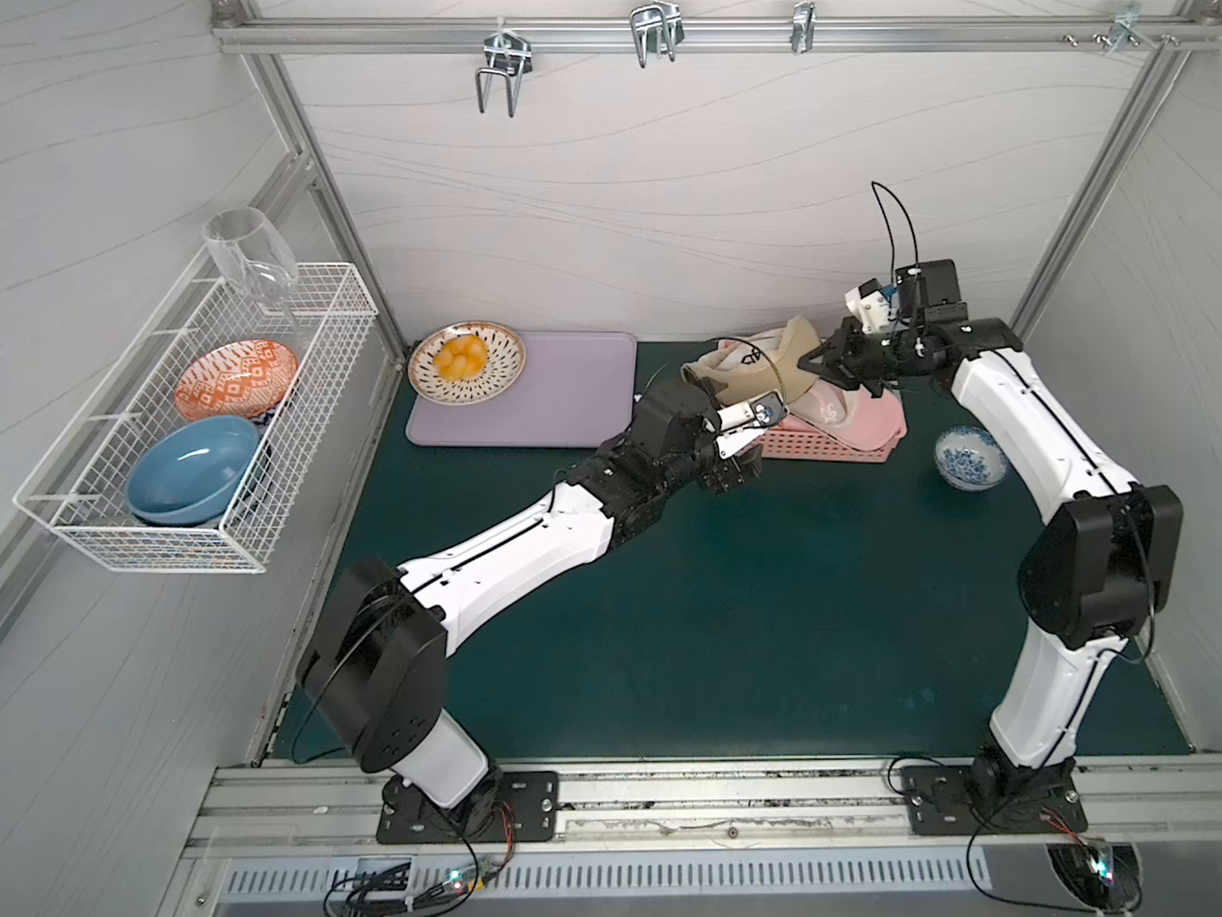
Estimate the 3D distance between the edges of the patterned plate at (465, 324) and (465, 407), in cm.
16.6
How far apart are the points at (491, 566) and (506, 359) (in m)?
0.739
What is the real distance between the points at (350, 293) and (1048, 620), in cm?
80.0
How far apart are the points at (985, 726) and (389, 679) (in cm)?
59.8
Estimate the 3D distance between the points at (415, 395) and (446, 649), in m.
0.768
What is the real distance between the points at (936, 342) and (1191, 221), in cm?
50.0
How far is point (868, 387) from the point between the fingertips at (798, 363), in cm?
10.6
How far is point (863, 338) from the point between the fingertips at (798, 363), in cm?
11.4
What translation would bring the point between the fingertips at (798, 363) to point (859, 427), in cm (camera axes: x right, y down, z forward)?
11.9, 9.1, 13.0
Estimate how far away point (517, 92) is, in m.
0.781
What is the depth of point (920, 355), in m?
0.673
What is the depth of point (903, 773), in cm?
77.1
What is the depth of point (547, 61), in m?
0.871
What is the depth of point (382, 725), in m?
0.432
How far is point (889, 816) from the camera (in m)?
0.749
